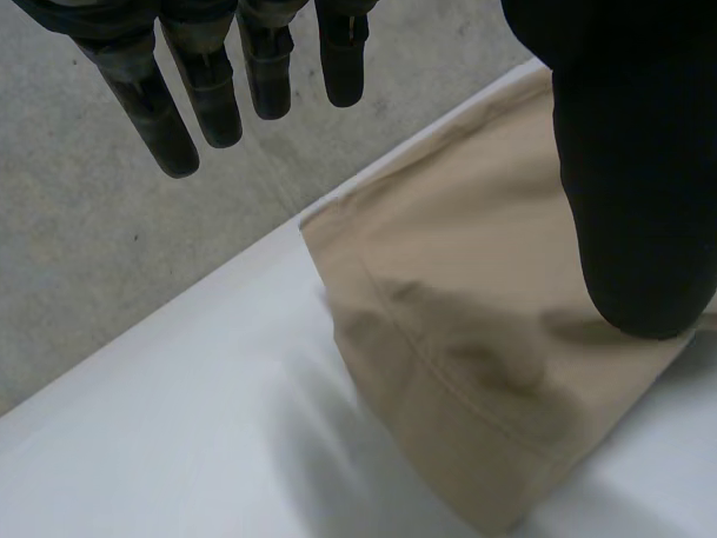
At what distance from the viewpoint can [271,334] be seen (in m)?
0.40

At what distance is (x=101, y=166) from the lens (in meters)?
0.60

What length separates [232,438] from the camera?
0.29 metres

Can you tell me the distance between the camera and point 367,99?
28.99 inches

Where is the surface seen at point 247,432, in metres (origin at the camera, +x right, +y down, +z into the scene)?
(-0.071, 0.105, 0.294)

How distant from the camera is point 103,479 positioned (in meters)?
0.33

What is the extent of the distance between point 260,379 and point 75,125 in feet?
1.50

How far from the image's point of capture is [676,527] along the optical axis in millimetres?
155

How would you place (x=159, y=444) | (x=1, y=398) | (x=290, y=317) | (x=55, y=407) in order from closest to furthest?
(x=159, y=444), (x=290, y=317), (x=55, y=407), (x=1, y=398)

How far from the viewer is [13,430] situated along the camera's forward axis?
0.53m

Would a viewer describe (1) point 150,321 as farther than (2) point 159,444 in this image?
Yes

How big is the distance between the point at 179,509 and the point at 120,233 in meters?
0.47

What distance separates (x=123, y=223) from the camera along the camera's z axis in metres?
0.62

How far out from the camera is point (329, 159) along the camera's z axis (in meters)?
0.73

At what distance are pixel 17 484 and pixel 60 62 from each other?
1.571ft

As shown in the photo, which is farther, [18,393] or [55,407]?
[18,393]

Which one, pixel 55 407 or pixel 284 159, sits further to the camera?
pixel 284 159

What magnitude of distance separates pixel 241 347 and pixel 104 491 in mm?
146

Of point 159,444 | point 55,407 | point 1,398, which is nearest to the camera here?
point 159,444

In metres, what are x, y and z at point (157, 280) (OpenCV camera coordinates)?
(-0.287, 0.017, 0.656)

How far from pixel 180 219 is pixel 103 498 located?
1.389 feet

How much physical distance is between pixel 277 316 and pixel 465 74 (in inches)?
23.35

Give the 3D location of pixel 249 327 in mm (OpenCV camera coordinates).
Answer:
(-103, 56, 434)
